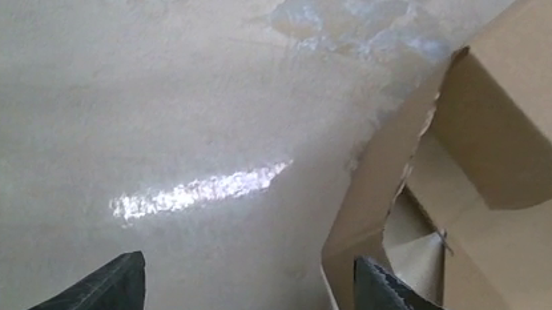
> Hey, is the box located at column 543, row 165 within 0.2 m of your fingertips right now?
yes
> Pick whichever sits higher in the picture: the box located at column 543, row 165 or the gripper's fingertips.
the box located at column 543, row 165
